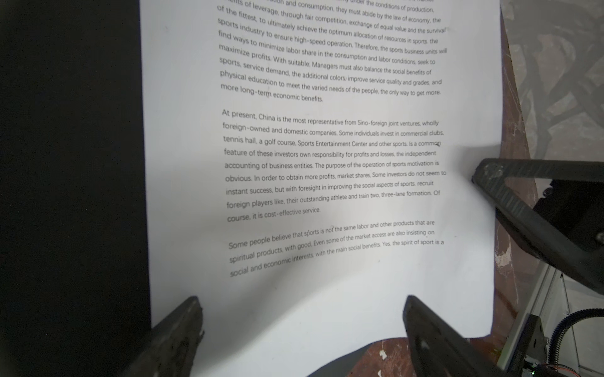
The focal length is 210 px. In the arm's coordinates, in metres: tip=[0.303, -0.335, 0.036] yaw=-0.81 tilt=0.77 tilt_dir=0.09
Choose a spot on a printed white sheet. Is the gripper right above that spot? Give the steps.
Printed white sheet: at (326, 147)
Going straight down, the gripper lands at: (275, 292)
Error right in the image ≈ 0.032 m
Error up in the image ≈ 0.079 m
Image right, in the arm's axes = (cos(yaw), sin(yaw)) = (cos(-0.81), sin(-0.81)) = (0.689, -0.724)
Image up, in the arm's axes = (-sin(yaw), cos(yaw)) = (0.724, 0.689)
Move = error right * image right + error up * image up = 0.032 * (0.689, -0.724) + 0.079 * (0.724, 0.689) = (0.079, 0.031) m
New position = tip + move = (0.303, -0.335) + (0.079, 0.031) = (0.382, -0.304) m
Length of the move = sqrt(0.079^2 + 0.031^2) = 0.085 m
Lined up (within 0.02 m)? 0.085 >= 0.02, so no
